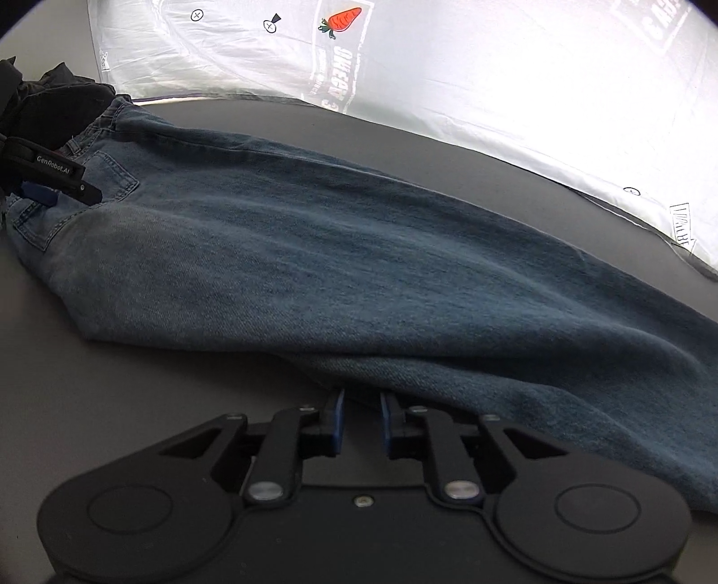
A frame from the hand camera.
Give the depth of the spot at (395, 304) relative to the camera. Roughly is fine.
170mm.
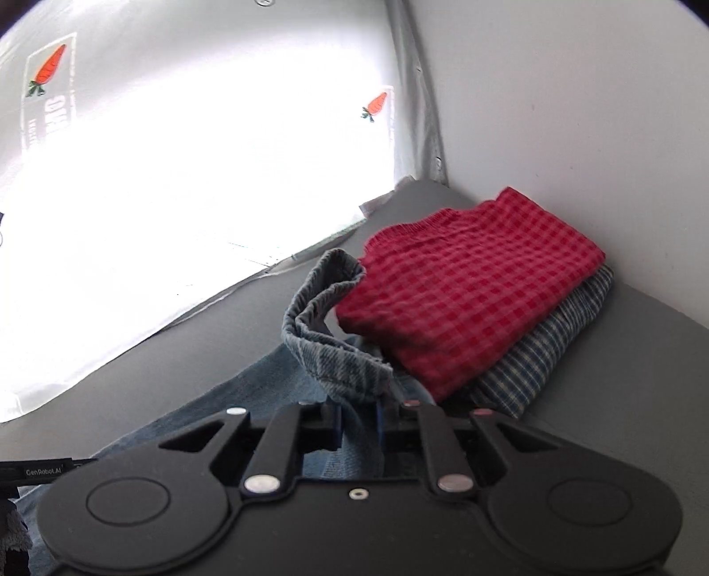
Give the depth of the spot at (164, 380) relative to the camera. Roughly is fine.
364mm.
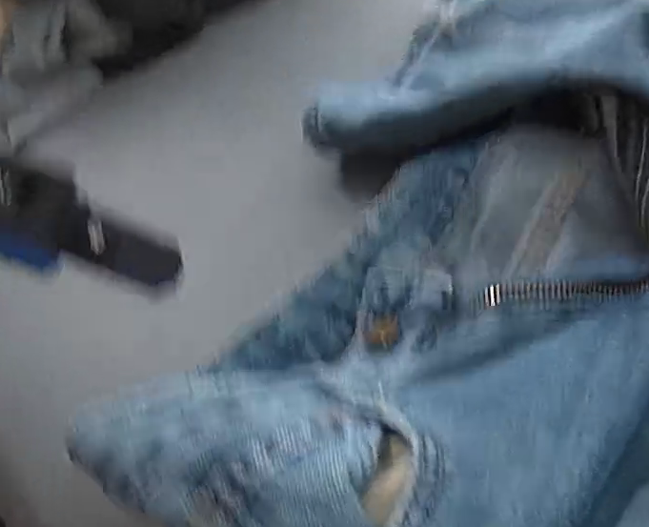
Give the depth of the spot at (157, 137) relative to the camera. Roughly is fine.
500mm.
